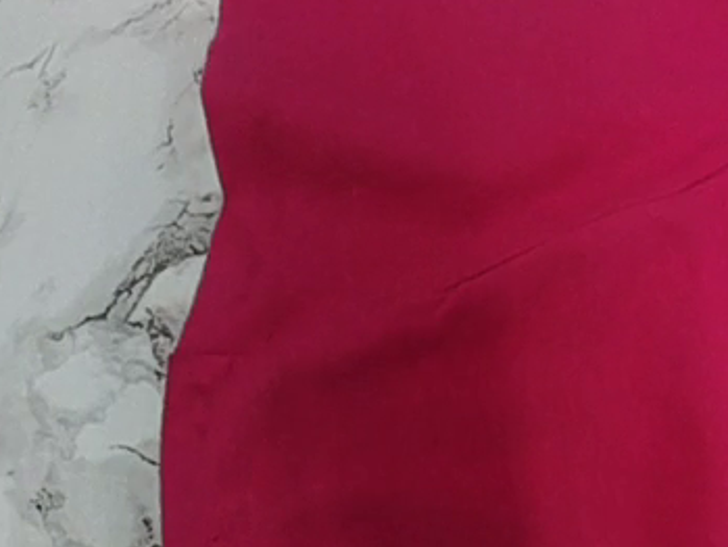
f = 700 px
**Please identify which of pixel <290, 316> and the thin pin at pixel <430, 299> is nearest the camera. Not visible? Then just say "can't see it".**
can't see it

